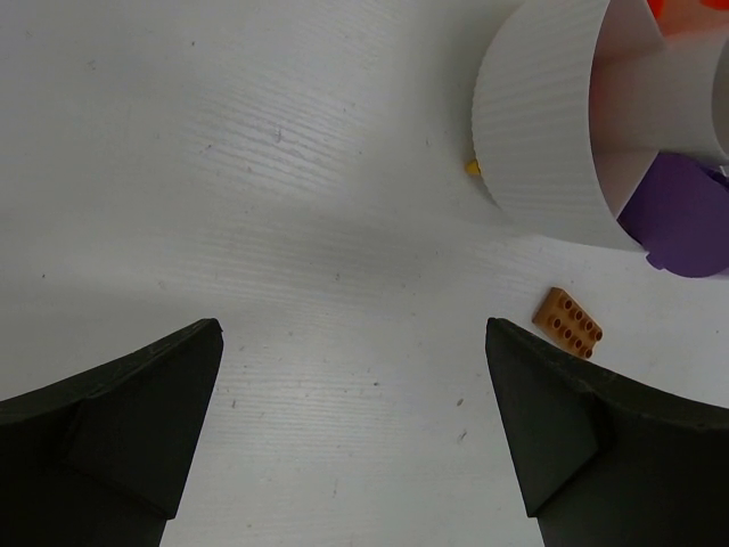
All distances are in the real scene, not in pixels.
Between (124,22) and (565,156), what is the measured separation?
7.77 inches

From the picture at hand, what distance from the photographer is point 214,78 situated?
20.3 centimetres

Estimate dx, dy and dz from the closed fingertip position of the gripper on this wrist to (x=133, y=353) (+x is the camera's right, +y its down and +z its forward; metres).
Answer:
(-0.052, 0.002, -0.040)

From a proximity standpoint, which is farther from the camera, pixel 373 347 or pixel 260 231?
pixel 373 347

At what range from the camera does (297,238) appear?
0.235 meters

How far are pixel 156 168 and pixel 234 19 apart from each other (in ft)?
0.252

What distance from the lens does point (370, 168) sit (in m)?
0.246

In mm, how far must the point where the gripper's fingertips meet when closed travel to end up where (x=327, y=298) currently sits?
101

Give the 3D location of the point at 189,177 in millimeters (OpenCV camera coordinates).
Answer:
(-83, -48, 206)

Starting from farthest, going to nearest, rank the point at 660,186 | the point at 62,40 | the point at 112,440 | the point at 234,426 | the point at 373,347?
the point at 373,347
the point at 234,426
the point at 660,186
the point at 62,40
the point at 112,440

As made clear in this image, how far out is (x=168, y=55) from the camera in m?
0.193

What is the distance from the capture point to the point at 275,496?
25.6 centimetres

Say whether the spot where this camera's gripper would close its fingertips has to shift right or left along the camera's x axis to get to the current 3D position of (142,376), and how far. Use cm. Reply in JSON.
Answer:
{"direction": "left", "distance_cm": 4.5}

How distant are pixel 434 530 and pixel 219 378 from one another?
0.201 metres

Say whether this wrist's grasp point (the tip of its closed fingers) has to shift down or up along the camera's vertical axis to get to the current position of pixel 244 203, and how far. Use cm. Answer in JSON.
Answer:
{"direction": "up", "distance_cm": 5.4}

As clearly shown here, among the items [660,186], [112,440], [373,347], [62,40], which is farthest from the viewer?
[373,347]

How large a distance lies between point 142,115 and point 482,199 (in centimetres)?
19.5

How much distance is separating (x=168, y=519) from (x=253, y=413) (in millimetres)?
129

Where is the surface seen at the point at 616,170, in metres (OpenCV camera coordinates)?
(0.122, -0.053, 0.216)

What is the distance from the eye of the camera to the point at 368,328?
264mm

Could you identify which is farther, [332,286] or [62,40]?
[332,286]

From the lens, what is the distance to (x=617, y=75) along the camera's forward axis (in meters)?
0.213

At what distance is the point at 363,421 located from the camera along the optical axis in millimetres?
275

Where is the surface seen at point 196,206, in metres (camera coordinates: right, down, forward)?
(-0.081, -0.035, 0.210)

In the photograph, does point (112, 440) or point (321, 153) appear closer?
point (112, 440)

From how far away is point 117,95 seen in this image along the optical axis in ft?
0.617

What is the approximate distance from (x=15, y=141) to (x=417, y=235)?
195 mm
